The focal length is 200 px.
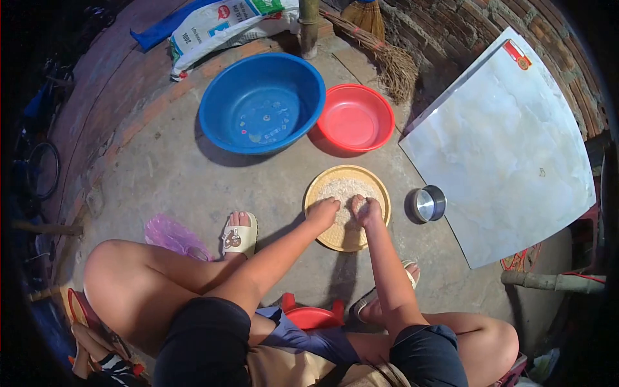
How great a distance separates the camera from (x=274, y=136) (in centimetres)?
66.3

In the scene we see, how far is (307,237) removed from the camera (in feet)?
1.476

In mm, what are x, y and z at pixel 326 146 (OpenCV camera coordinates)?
(43, -155, 669)

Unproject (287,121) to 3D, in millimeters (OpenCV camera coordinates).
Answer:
(-94, -255, 679)

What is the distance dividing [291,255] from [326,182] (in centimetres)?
29.6

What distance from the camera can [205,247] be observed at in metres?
0.568

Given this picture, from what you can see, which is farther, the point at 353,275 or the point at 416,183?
the point at 416,183

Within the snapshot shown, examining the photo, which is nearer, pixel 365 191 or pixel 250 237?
pixel 250 237

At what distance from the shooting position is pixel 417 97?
687mm

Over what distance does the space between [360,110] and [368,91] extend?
0.076m

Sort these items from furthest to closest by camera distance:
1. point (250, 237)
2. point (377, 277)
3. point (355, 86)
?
point (355, 86)
point (250, 237)
point (377, 277)

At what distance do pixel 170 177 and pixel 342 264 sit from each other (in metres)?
0.706

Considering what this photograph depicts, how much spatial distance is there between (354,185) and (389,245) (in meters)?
0.242

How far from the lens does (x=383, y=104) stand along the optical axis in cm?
61.1

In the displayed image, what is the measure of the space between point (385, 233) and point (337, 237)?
180 mm

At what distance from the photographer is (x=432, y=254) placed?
59.2cm

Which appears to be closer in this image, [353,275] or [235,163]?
[353,275]

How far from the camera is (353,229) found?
1.983 feet

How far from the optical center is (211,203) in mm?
622

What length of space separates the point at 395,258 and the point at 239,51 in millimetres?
948

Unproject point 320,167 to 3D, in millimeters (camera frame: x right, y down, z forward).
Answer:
(22, -82, 657)

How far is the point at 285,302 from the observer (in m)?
0.525

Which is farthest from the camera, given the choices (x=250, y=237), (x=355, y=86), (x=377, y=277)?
(x=355, y=86)
